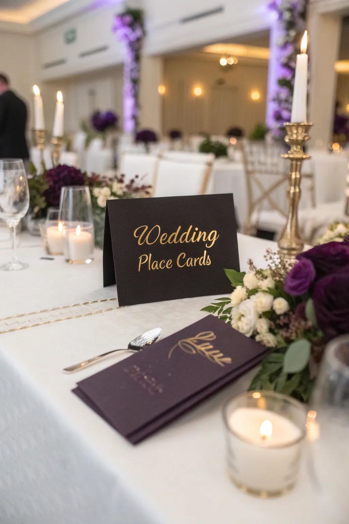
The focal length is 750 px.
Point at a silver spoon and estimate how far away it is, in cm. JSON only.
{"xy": [131, 347], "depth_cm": 76.9}
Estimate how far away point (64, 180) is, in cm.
127.7
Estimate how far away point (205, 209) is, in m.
0.95
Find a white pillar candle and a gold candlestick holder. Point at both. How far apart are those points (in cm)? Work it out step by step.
White pillar candle: pixel (300, 85), depth ~ 103.9 cm
Gold candlestick holder: pixel (293, 188), depth ~ 109.3 cm
Difference across the image ~ 13.7 cm
Depth difference = 109.3 - 103.9 = 5.4 cm
Total distance = sqrt(difference across the image**2 + depth difference**2) = sqrt(13.7**2 + 5.4**2) = 14.7 cm
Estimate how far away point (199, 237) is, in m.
0.94
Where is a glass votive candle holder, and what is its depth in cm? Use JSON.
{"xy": [263, 441], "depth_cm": 60.8}
